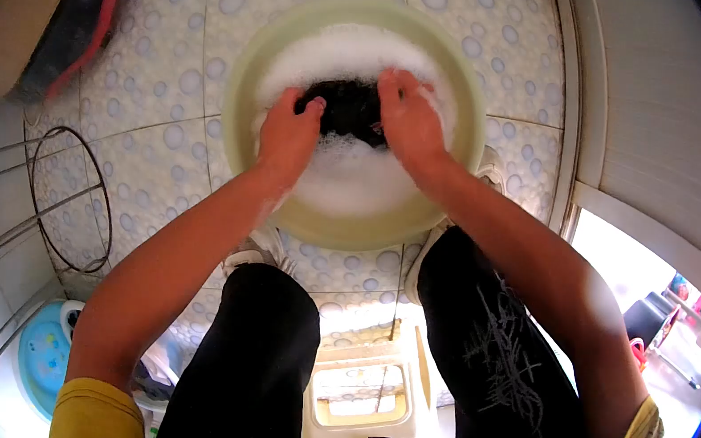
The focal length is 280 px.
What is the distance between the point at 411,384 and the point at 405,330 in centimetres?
10.8

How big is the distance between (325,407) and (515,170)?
66.5cm

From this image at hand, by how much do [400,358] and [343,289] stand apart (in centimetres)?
15.6

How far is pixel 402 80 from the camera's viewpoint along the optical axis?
274mm

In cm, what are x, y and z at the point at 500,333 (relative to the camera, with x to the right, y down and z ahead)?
(12.6, 9.6, 19.0)

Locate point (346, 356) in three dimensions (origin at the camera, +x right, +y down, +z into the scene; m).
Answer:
(-0.005, 0.233, 0.424)

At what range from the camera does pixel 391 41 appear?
0.28m

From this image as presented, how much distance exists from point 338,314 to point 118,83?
1.906 ft

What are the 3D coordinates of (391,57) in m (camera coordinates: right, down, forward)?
(0.050, -0.190, 0.281)

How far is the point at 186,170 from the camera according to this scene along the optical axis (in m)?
0.37

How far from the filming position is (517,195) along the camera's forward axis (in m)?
0.42

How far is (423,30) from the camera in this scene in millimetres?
244

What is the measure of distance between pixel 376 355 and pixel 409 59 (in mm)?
444

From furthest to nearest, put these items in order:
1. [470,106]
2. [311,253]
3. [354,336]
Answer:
[354,336], [311,253], [470,106]

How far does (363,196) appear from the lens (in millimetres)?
340

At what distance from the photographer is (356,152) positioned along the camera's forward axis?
1.098ft

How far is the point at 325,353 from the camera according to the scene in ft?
1.42

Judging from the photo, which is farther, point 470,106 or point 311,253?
point 311,253

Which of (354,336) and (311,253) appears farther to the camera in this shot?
(354,336)

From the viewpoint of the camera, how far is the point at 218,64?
0.32 metres

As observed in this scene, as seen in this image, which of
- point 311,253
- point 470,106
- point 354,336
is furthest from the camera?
point 354,336

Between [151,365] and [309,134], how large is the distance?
51.4 cm
